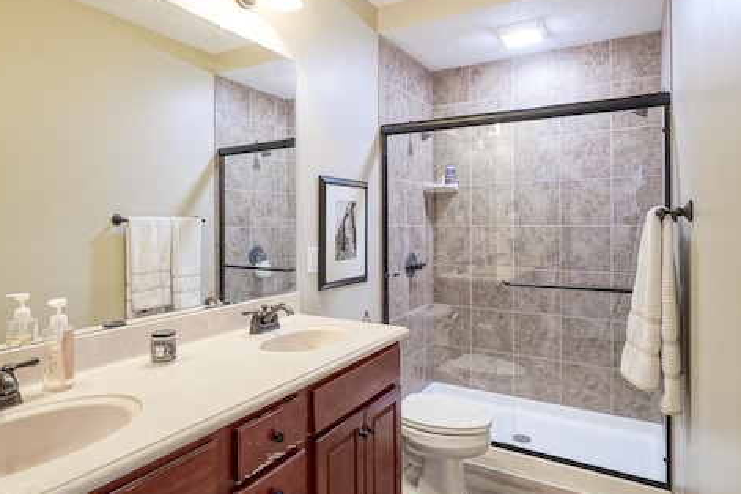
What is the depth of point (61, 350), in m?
1.15
